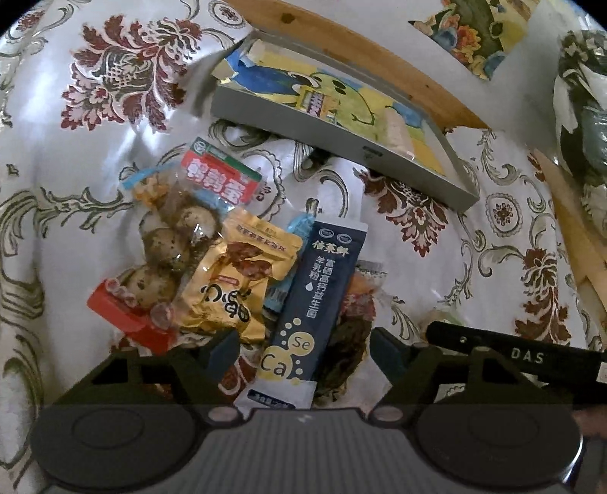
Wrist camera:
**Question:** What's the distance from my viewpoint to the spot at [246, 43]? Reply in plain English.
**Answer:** Along the camera's viewing axis, the spot at [246, 43] is 0.301 m out.

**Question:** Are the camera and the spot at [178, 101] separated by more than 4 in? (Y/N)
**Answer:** Y.

